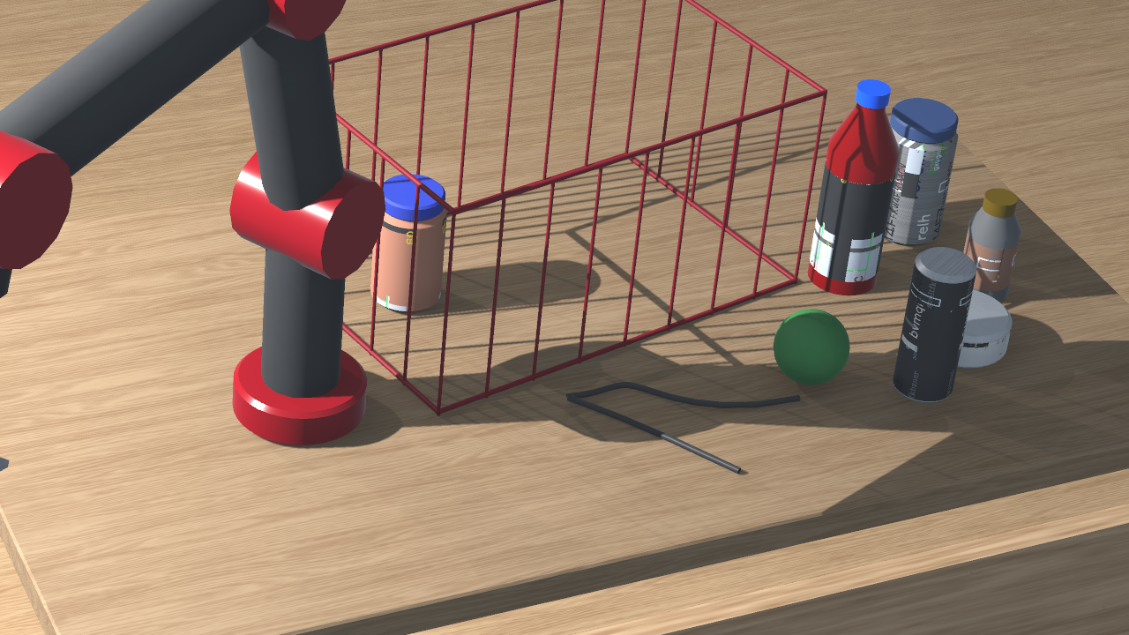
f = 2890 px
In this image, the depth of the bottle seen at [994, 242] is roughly 2.63 metres.
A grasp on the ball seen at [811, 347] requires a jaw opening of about 0.06 metres.
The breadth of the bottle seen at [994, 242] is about 0.05 metres.
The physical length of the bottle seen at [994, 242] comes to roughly 0.10 metres.
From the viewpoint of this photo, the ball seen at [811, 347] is 2.49 metres away.
